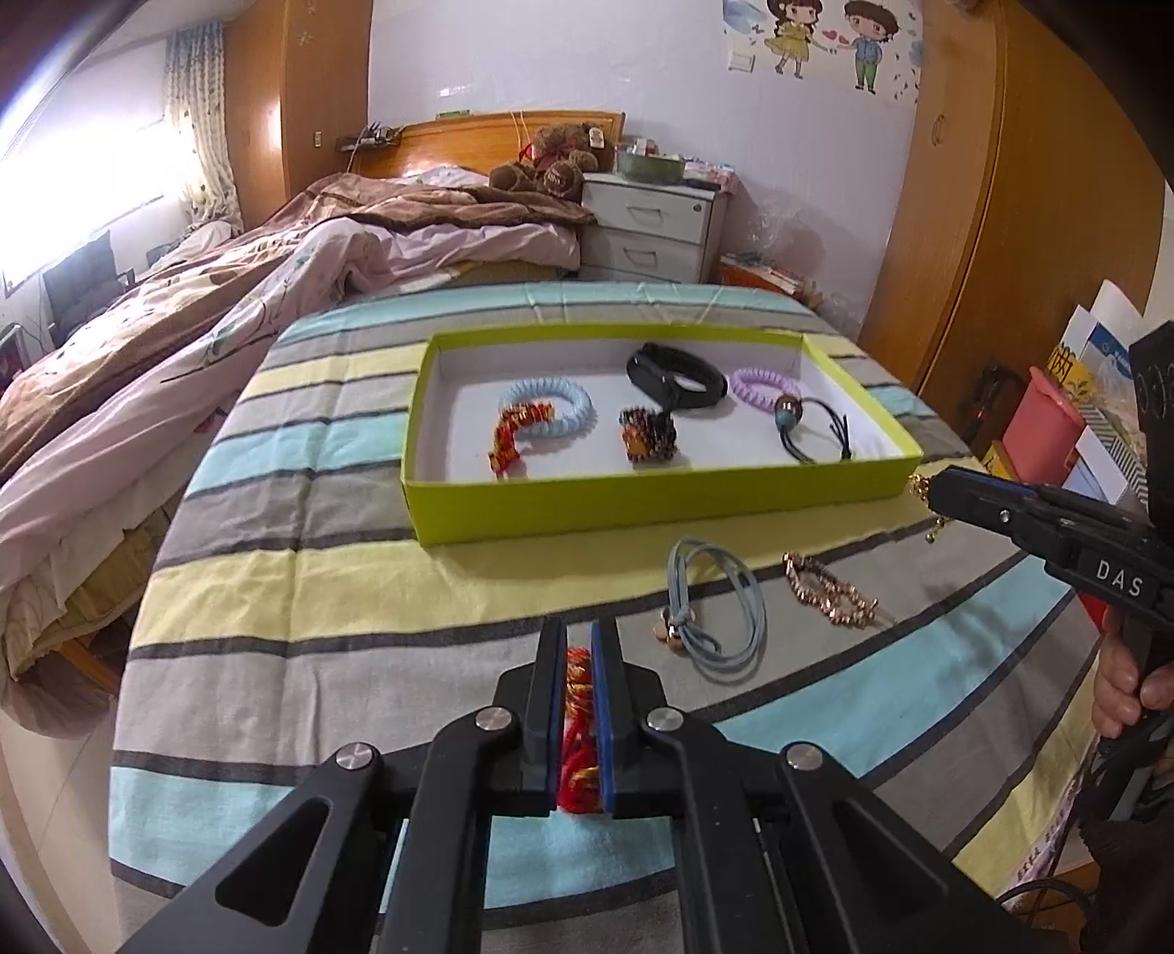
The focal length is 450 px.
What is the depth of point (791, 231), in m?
1.282
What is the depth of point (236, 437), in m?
0.225
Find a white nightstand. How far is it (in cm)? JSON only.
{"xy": [662, 233], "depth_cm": 111.0}
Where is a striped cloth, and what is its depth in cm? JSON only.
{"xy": [299, 627], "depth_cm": 14.8}
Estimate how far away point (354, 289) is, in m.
0.694
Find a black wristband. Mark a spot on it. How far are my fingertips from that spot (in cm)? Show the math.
Where the fingertips would meet: pixel (581, 631), depth ≈ 13.1 cm
Black wristband: pixel (654, 369), depth ≈ 26.3 cm
Ahead = object depth - fingertip depth = 26.3 - 13.1 = 13.2 cm
Right of the fingertips ≈ 4.4 cm
Down from the fingertips ≈ -12.3 cm
Straight-line distance = sqrt(ahead^2 + right^2 + down^2) = sqrt(13.2^2 + 4.4^2 + (-12.3)^2) = 18.6 cm
